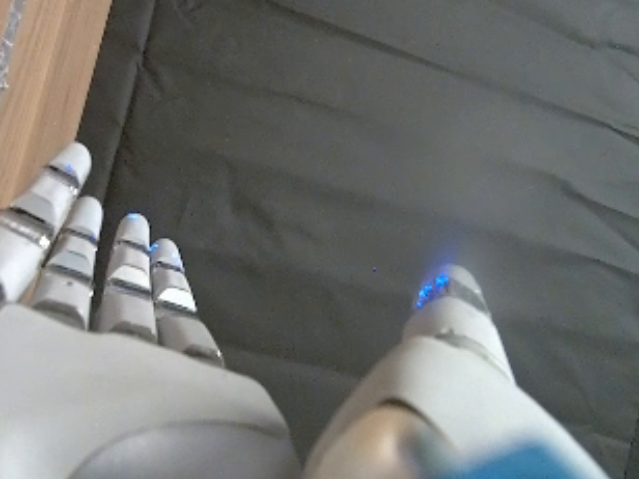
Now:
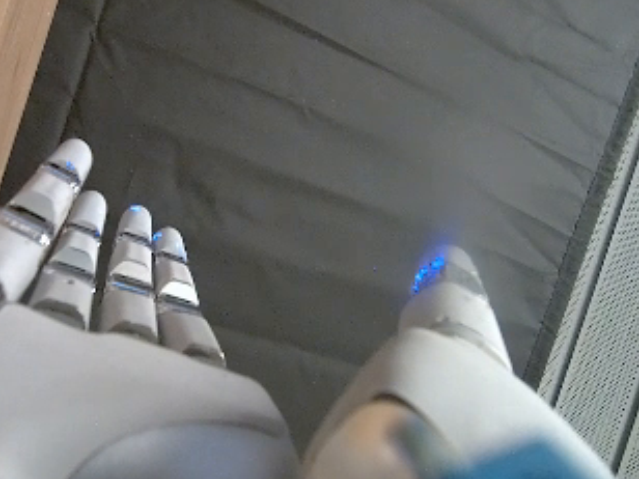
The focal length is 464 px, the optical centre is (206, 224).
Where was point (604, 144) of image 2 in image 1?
out of view
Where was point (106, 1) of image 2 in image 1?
[151, 28]
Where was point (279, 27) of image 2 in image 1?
[329, 38]
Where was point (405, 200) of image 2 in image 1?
[483, 208]
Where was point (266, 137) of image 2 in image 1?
[324, 152]
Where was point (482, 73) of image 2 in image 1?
[556, 64]
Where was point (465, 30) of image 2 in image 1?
[532, 20]
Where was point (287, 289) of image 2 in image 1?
[359, 314]
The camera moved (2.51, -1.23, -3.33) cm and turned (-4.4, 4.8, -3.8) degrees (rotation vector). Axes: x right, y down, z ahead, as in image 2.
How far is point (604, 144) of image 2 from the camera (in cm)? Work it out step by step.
Match in image 1: out of view, so can't triangulate
Depth by eye ≈ 70.1 cm
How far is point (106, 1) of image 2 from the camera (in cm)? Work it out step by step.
Match in image 1: (151, 28)
Lens distortion: small, but non-square pixels can throw off triangulation
Depth by eye ≈ 55.0 cm
